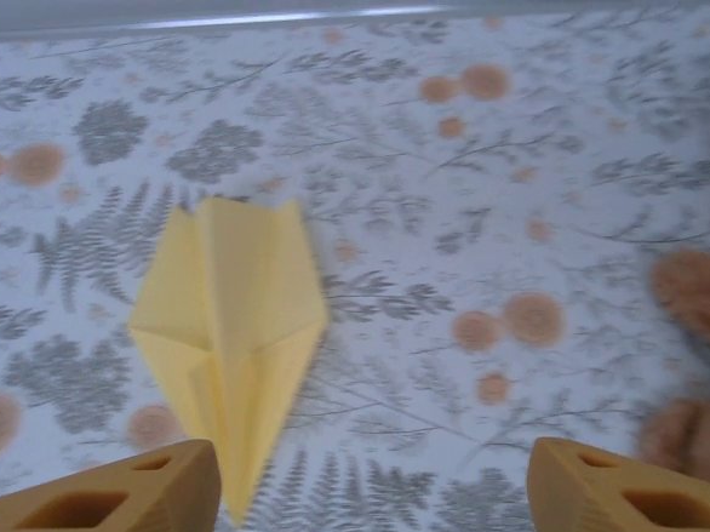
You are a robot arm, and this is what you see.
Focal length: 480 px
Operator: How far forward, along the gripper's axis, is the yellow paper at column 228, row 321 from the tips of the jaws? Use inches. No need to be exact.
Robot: 7 inches
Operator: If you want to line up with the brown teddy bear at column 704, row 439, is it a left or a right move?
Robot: right
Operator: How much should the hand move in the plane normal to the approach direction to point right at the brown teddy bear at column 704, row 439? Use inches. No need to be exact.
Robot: right by 7 inches, then down by 5 inches
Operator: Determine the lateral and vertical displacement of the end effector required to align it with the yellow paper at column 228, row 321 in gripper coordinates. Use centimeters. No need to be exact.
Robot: left by 9 centimeters, then down by 7 centimeters
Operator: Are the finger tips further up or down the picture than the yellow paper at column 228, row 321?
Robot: down
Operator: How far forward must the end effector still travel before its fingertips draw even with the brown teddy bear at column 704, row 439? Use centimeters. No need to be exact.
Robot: 13 centimeters
